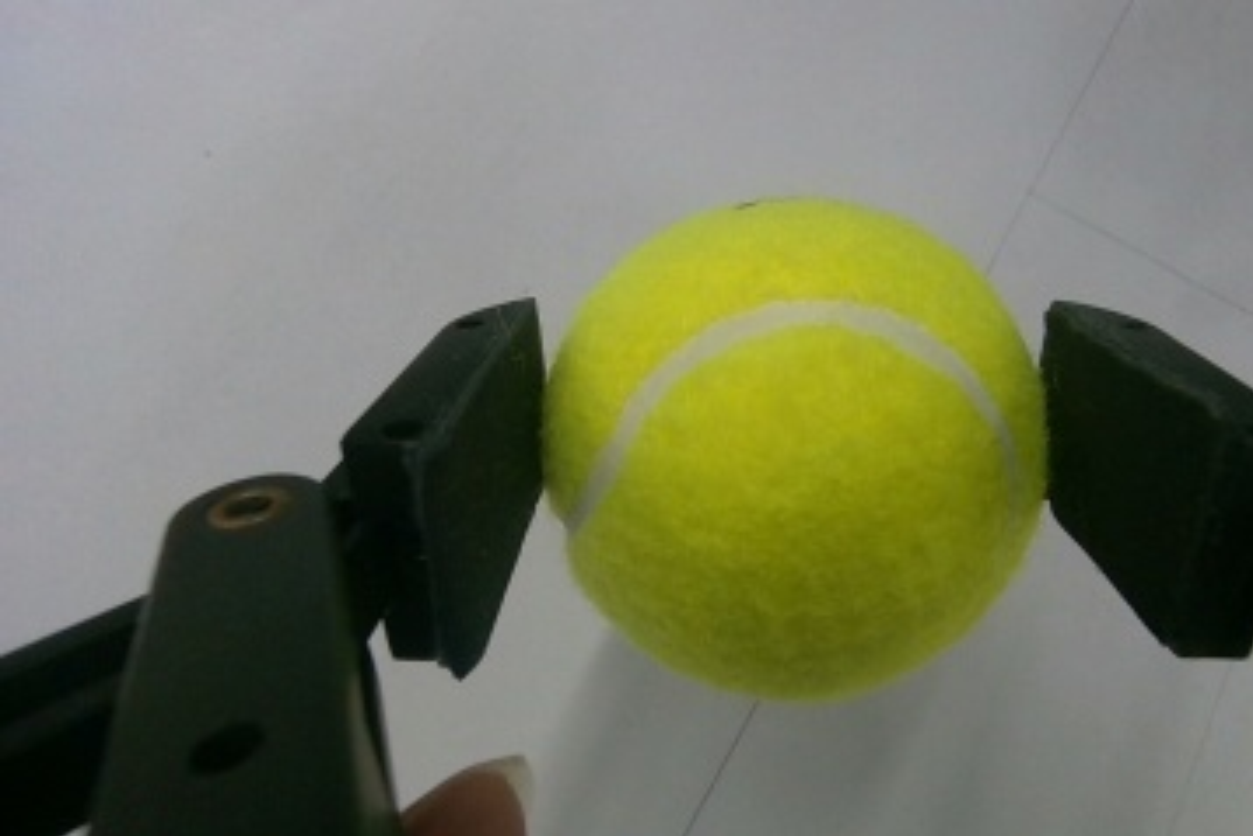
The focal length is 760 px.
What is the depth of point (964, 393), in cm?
7.5
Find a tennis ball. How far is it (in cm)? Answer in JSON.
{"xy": [796, 411], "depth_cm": 7.2}
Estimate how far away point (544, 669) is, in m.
0.163
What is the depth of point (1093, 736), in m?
0.168
